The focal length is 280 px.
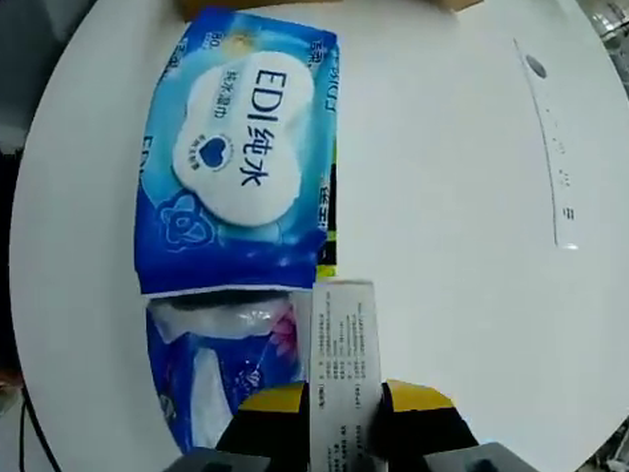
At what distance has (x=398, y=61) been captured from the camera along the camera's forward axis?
206 millimetres

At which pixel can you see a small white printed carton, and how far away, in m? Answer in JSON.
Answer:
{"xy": [345, 412], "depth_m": 0.085}

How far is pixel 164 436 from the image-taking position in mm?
156

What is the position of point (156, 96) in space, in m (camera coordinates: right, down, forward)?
(-0.099, -0.087, 0.138)

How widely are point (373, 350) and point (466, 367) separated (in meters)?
0.146

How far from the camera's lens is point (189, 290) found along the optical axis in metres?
0.129

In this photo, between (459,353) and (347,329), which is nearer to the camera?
(347,329)

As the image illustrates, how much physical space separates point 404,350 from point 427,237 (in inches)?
3.37

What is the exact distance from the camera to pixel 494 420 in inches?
7.41

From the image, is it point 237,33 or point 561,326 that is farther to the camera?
point 561,326

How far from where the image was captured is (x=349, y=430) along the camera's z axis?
0.264ft

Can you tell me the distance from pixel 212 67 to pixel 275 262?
0.125m

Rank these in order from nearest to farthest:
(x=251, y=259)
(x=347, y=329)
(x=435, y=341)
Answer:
1. (x=347, y=329)
2. (x=251, y=259)
3. (x=435, y=341)

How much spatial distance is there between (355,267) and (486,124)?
0.185m

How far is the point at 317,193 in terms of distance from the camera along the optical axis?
0.486 feet

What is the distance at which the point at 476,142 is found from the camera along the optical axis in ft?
0.684

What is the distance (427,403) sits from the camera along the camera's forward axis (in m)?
0.077

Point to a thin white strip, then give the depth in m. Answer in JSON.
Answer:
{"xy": [555, 146], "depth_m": 0.227}

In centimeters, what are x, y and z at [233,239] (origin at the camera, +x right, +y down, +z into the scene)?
(-4.2, 0.2, 13.9)

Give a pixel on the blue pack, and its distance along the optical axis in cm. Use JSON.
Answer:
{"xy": [242, 146], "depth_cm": 14.2}
